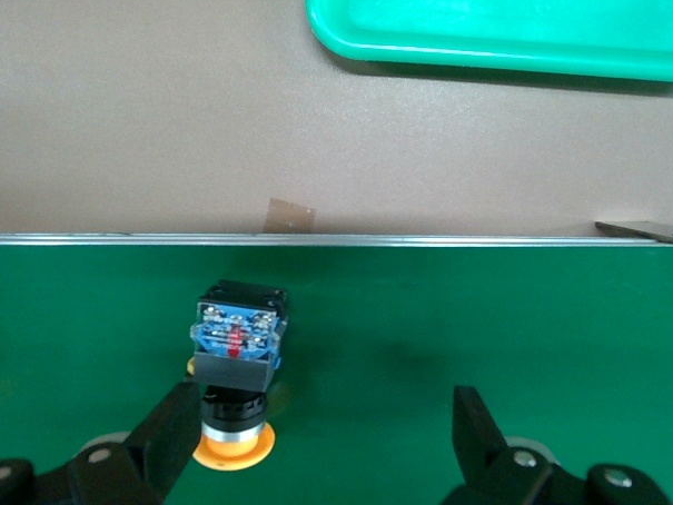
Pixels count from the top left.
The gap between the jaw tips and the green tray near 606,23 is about 251 millimetres.
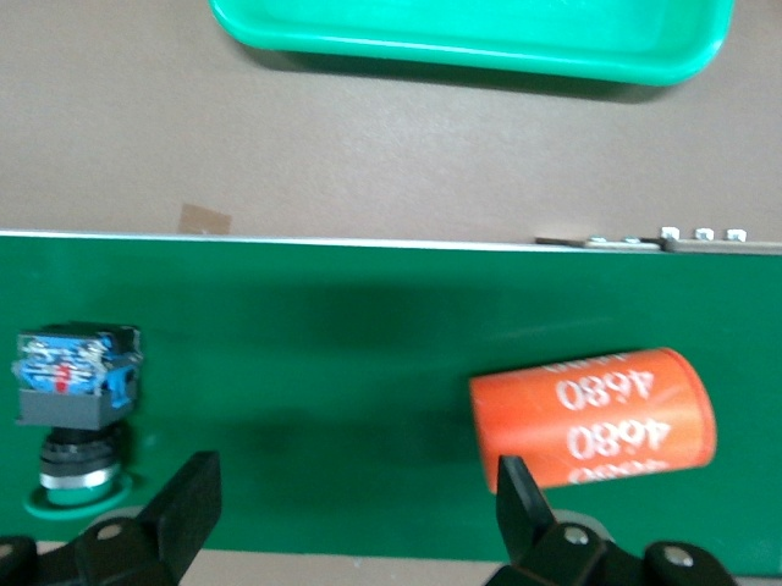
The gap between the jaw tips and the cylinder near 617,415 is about 98 millimetres.
